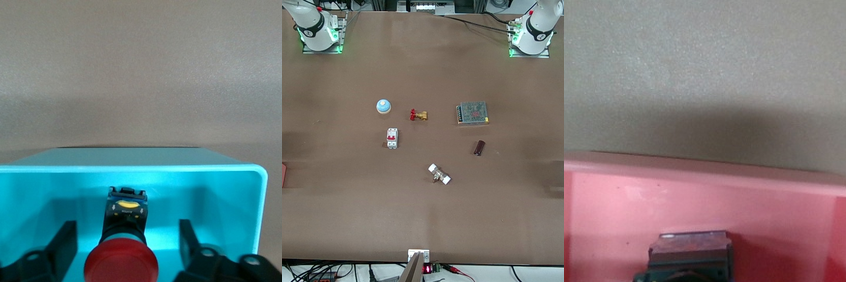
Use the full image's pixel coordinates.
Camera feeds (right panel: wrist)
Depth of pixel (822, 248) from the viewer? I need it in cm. 19.4 cm.
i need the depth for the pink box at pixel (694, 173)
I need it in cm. 13.1 cm.
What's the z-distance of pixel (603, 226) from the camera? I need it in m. 0.195 m.
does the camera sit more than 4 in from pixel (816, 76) Yep.
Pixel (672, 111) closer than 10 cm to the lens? Nope.
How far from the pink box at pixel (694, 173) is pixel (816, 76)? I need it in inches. 3.5 in.
